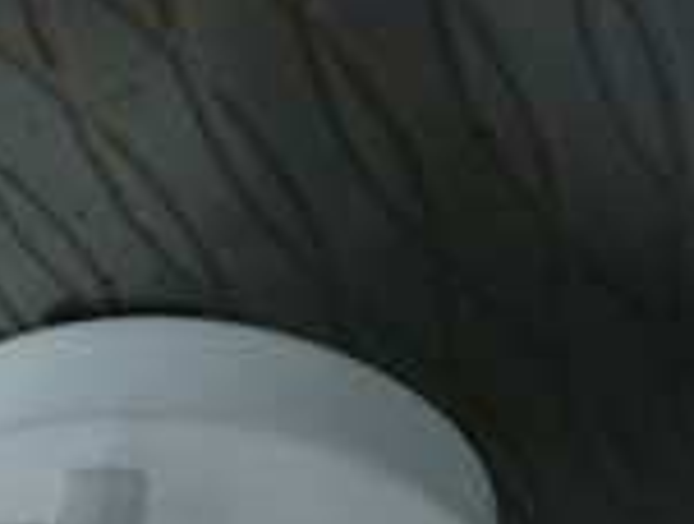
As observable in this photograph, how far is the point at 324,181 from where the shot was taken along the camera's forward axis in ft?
0.368

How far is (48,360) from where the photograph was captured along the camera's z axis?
0.124m

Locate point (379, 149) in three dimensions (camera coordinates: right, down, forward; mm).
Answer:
(2, -9, 109)

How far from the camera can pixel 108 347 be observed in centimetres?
12.3

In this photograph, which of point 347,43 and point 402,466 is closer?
point 347,43

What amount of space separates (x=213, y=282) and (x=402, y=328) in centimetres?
1.7

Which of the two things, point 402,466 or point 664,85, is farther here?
point 402,466

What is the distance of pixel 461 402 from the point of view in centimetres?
13.2

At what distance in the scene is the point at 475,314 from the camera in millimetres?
123

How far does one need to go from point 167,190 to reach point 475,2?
3.0 centimetres

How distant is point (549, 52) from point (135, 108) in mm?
31

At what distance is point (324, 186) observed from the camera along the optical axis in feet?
0.369

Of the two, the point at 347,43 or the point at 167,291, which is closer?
the point at 347,43

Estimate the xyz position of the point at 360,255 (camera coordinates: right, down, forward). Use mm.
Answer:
(1, -1, 118)

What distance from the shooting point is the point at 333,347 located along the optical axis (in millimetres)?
127

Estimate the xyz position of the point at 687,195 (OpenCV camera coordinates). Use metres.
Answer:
(0.027, -0.005, 0.112)

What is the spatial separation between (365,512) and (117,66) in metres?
0.042

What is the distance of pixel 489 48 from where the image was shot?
0.335ft

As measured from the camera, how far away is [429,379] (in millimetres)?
130

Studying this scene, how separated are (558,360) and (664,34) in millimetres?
36
